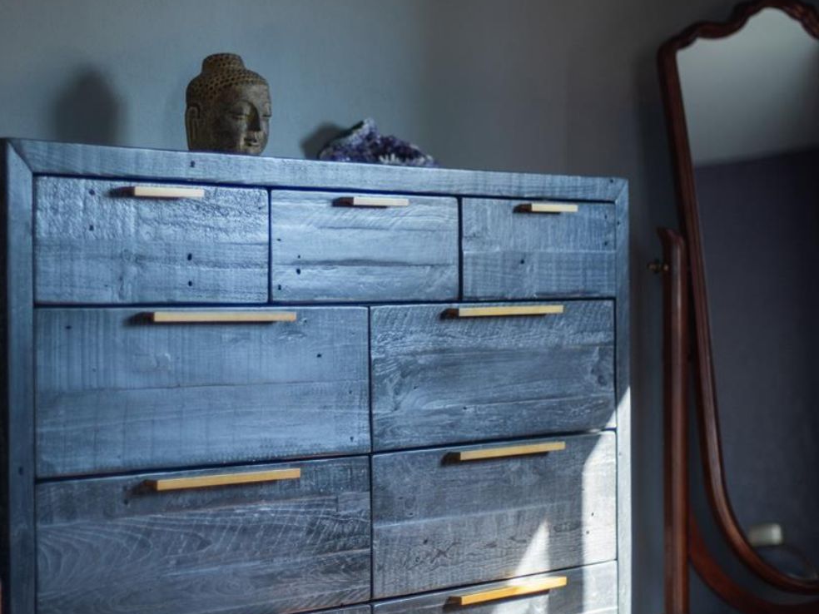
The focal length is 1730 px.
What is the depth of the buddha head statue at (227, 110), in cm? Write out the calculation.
Endpoints: (227, 52), (227, 154)
Physical span ≈ 17.2 cm
Span in pixels = 154 − 52 = 102 px
Distance from the camera = focal length × physical span ÷ span in pixels = 1730 × 17.2 ÷ 102 = 291.7 cm
